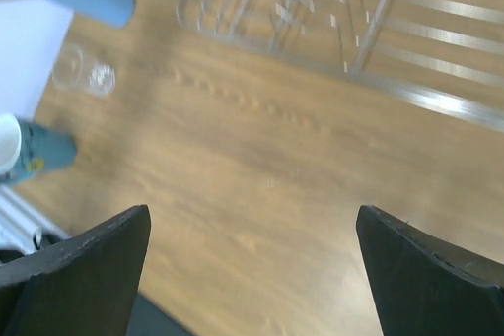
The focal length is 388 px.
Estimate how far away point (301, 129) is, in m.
0.465
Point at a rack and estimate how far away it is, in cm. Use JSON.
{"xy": [397, 28], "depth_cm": 42.9}
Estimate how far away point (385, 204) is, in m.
0.413
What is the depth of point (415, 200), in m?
0.401
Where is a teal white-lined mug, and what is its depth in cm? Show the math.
Location: (23, 148)
Edges: (30, 120), (30, 178)
Size in pixels = 178 - 120 = 58 px
Physical size ≈ 8.5 cm
Distance from the camera = focal length × physical size / size in pixels = 388 × 8.5 / 58 = 56.9 cm
